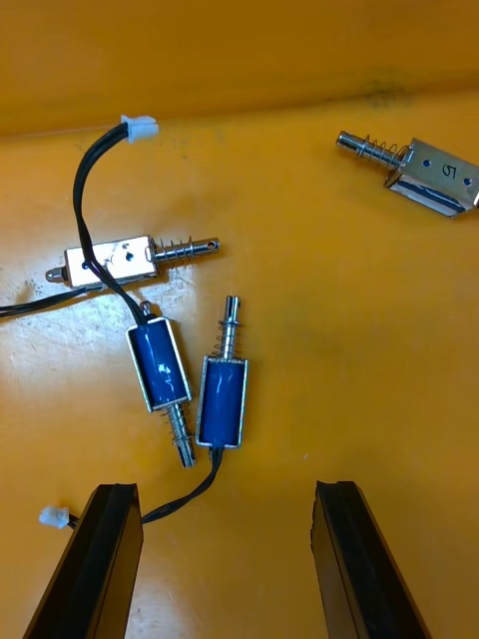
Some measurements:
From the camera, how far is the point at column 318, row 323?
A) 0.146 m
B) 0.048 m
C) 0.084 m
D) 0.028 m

A

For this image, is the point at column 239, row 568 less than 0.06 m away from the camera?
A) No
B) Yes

A

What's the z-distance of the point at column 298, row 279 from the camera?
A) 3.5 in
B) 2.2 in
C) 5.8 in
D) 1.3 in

C

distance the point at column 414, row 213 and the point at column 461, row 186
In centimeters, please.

1.8 cm

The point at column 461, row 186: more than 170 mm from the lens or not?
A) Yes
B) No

B

